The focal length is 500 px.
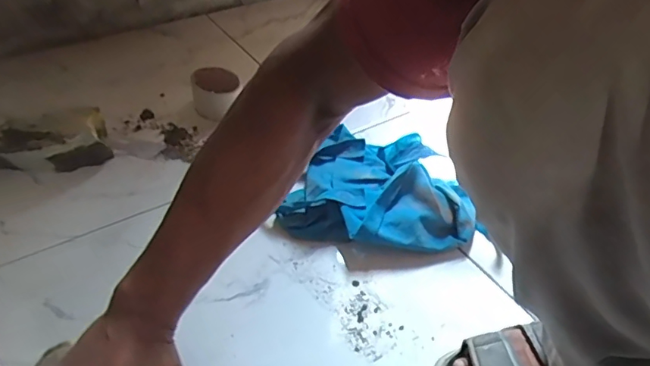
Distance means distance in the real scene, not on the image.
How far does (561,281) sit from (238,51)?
0.848m

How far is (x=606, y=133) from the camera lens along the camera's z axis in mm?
181

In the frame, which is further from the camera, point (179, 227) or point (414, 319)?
point (414, 319)

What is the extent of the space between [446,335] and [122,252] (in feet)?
1.261

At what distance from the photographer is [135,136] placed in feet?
2.417

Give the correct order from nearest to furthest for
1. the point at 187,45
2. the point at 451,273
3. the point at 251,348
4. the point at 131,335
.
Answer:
1. the point at 131,335
2. the point at 251,348
3. the point at 451,273
4. the point at 187,45

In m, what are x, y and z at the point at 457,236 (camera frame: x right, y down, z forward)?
(0.162, 0.066, 0.608)

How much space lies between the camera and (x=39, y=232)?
58.4 centimetres

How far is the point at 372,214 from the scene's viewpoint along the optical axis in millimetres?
589

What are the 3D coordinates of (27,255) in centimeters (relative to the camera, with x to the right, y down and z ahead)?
(-34.3, 8.4, 56.1)

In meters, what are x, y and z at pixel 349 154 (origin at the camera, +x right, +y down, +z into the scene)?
(0.034, -0.040, 0.691)

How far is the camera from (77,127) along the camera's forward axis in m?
0.647

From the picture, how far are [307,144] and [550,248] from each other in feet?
0.647

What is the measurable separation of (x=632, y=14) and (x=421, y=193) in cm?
47.1

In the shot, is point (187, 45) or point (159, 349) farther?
point (187, 45)

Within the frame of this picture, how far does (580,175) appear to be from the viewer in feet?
0.640

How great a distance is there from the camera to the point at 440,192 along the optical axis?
0.639 metres

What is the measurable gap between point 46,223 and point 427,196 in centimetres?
47.1

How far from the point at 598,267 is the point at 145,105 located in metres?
0.707

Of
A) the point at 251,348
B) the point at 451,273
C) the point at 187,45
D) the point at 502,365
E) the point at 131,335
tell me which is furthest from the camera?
the point at 187,45

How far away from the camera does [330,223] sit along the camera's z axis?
0.606 meters

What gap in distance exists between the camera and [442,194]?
0.640 m
